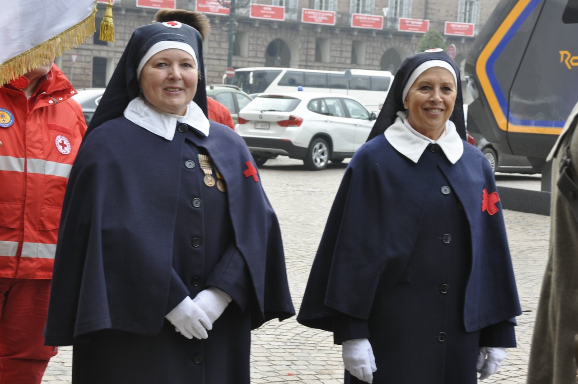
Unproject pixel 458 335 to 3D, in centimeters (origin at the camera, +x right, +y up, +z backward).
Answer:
(63, -53, -308)

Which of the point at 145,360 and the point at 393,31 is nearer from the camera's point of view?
the point at 145,360

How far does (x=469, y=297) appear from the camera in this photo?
120 inches

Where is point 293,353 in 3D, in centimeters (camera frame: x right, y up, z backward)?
(3, -108, -558)

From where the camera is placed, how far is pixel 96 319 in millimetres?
2766

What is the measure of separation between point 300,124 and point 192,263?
14228mm

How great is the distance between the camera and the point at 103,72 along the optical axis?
2110 inches

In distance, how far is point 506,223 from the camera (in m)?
11.2

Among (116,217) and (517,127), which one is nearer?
(116,217)

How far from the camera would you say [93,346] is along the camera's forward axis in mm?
2927

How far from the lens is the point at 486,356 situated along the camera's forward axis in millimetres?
3193

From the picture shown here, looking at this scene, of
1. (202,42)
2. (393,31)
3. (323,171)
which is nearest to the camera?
(202,42)

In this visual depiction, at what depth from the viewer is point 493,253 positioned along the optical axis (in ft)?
10.5

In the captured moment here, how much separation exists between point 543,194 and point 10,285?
9.58 meters

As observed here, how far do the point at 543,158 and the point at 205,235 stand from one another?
9501 mm

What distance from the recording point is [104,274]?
283cm

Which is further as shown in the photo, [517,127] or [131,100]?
[517,127]

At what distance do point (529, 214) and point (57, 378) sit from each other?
869cm

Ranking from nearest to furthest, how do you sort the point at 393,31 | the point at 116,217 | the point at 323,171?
the point at 116,217, the point at 323,171, the point at 393,31

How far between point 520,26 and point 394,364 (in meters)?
9.17

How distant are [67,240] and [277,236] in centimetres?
80

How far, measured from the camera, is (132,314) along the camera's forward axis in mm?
2831

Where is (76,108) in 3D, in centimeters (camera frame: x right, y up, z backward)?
(-101, 40, -395)
